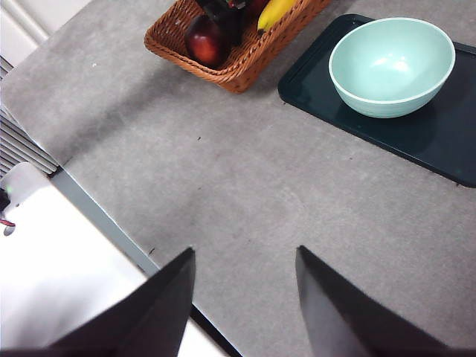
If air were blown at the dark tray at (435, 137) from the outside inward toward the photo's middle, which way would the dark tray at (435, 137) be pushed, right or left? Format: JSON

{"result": "left"}

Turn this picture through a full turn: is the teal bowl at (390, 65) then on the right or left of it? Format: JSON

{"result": "right"}

